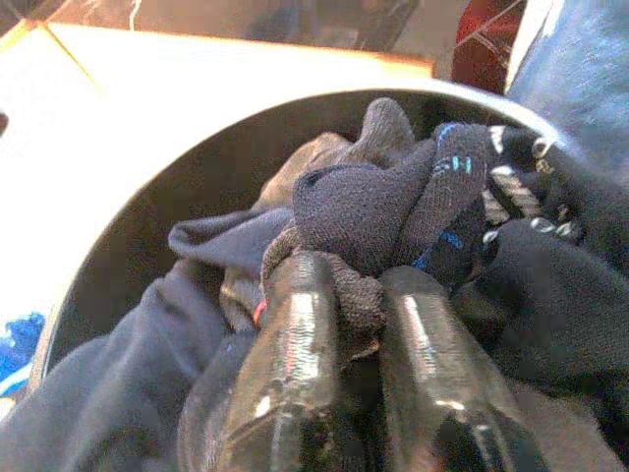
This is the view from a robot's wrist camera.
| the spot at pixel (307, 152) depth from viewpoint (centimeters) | 27.8 |
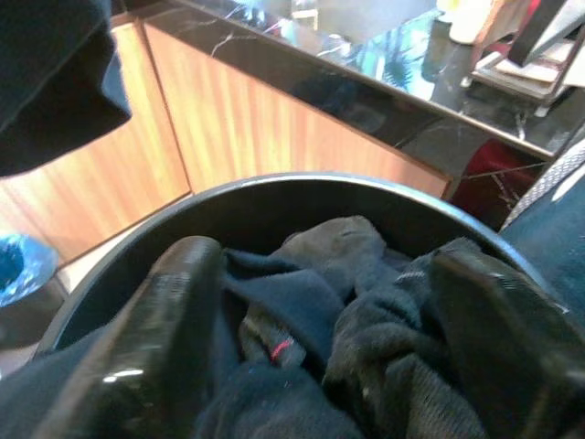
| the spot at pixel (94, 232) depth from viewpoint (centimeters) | 118.3 |
